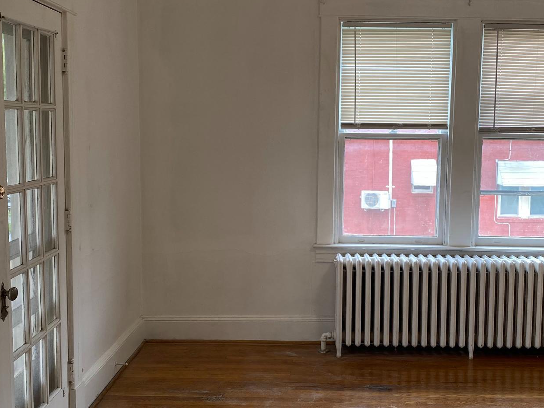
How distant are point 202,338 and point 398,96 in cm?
245

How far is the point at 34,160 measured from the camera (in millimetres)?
2917

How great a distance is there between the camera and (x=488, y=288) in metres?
4.33

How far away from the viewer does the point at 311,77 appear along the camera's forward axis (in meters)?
4.45

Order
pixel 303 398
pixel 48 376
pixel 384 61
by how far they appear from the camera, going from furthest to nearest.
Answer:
pixel 384 61 → pixel 303 398 → pixel 48 376

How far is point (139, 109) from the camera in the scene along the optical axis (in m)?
4.55

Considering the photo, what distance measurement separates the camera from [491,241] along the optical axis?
4539 millimetres

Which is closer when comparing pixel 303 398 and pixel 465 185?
pixel 303 398

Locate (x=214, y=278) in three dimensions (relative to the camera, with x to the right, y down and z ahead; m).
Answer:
(-0.45, 0.59, 4.70)

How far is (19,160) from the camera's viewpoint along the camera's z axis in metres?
2.75

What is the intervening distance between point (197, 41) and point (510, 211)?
2.76 metres

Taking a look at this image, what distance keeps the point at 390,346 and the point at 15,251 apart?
9.45 feet

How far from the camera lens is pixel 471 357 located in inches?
170

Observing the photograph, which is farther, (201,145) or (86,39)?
(201,145)

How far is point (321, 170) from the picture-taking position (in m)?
4.52

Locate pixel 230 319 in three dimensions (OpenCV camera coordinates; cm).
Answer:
(-32, 92, 473)

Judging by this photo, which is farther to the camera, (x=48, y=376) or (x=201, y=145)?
(x=201, y=145)

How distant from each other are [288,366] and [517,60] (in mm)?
2862

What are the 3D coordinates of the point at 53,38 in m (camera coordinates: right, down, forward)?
(-1.11, -0.85, 3.11)

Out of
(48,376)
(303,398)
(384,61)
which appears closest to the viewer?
(48,376)

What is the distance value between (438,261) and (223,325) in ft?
5.78

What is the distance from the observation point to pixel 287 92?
14.7 ft

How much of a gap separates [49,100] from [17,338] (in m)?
1.16
